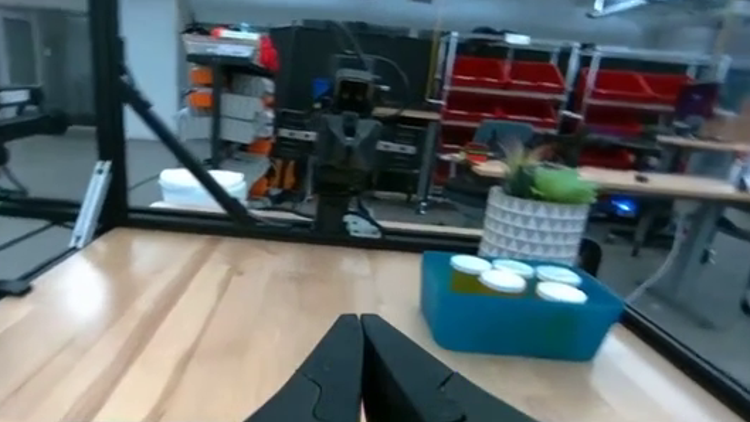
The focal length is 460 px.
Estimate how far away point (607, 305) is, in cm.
44.3
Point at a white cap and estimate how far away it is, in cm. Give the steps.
Location: (555, 292)
Opposite edges: (536, 289), (585, 295)
Size in pixels = sqrt((585 - 536)^2 + (295 - 289)^2) = 49 px
True size ≈ 4.7 cm
Distance = focal length * true size / size in pixels = 460 * 4.7 / 49 = 44.1 cm
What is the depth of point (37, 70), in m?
4.535
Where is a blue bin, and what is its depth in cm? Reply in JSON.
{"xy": [482, 323], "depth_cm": 44.9}
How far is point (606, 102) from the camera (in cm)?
368.3
